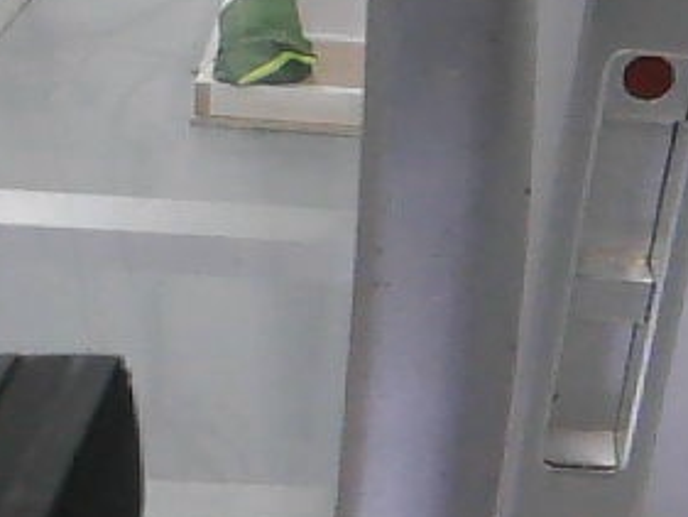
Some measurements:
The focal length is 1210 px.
1. Estimate how far from the lens the handle @ (446, 184) is. Use cm. Digits only.
16.5
2. Depth to the spot at (581, 135), please. Use cm. Digits only.
20.4
3. Which sits further from the lens, the spot at (481, 403) or the spot at (583, 361)?
spot at (583, 361)
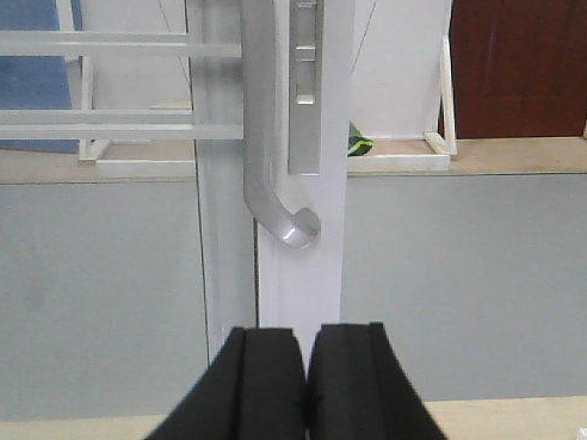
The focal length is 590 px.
4. Estimate how far from the lens the door handle @ (269, 135) is. Use cm. Digits only.
43.1
5. Depth to the spot at (510, 402), please. Use cm. Digits only.
137.4
6. Which sits further from the lens, the spot at (484, 205) or the spot at (352, 371)?
spot at (484, 205)
